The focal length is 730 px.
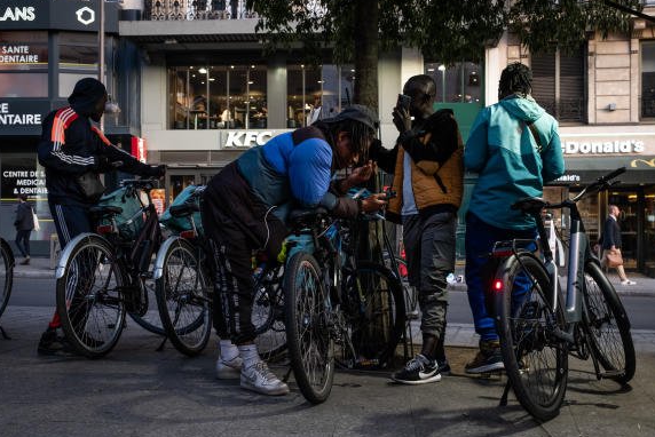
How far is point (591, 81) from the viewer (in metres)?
21.4

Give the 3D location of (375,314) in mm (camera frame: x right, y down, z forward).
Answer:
(309, 622, 4762)

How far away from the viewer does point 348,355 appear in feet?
15.3

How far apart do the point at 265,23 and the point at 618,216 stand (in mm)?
14254

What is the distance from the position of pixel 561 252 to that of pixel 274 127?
1035cm

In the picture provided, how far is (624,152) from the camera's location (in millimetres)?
20752

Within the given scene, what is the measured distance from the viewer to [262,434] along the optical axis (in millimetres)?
3248

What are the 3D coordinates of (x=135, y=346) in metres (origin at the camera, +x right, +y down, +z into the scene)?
(-1.45, 0.96, 5.54)

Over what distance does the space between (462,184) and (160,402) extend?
2266mm

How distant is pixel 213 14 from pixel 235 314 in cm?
2055

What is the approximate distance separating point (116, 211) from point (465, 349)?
2.81m

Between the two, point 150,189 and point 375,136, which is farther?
point 150,189

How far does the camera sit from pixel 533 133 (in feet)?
15.1

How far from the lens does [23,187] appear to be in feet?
78.1

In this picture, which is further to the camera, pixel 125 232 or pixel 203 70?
pixel 203 70

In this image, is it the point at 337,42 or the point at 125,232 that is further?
the point at 337,42

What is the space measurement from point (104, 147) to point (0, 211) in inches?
787

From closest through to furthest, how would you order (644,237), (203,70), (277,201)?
(277,201), (644,237), (203,70)

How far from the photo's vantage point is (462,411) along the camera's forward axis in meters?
3.71

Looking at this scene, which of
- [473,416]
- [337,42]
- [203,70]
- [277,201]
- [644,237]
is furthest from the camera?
[203,70]

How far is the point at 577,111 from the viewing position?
2160 centimetres

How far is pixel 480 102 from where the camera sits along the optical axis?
73.5 feet

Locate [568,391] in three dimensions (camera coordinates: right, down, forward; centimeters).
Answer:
(138, 100, 419)
